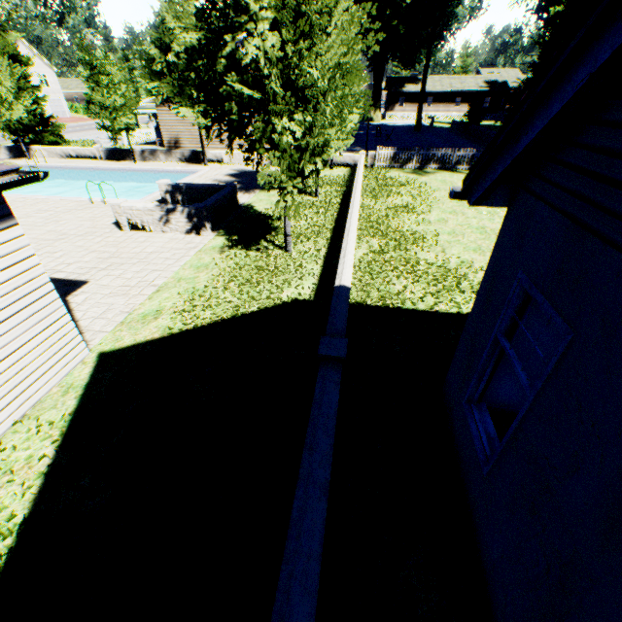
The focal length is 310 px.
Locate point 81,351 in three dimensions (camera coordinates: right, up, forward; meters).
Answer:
(-4.50, -0.79, 6.09)

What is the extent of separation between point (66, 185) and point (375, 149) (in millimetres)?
25556

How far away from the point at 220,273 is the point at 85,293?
3484 millimetres

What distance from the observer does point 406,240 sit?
1090 centimetres

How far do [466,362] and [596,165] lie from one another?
277 cm

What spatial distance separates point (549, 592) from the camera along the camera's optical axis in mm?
2332

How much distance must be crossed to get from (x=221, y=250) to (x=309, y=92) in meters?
5.30

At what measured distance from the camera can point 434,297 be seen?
7918 millimetres

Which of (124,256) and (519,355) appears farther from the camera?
(124,256)

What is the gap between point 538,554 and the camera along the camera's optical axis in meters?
2.49

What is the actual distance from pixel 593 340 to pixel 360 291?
6109mm

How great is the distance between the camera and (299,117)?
765 cm

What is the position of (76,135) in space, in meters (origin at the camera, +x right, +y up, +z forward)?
(-28.25, 21.12, 37.44)

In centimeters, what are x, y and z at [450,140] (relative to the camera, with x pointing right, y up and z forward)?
(1520, 1860, 3391)

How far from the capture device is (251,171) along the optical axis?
20.7 metres

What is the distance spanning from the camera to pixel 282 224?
12.4 meters

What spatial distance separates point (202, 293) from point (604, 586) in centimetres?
810

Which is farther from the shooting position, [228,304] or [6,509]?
[228,304]

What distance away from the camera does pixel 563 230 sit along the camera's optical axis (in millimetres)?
2553

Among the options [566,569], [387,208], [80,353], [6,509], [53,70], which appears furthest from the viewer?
[53,70]

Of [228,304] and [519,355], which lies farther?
[228,304]

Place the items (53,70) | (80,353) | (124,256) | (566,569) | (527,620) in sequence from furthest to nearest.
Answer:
(53,70), (124,256), (80,353), (527,620), (566,569)

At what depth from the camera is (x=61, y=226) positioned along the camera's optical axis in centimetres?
1225
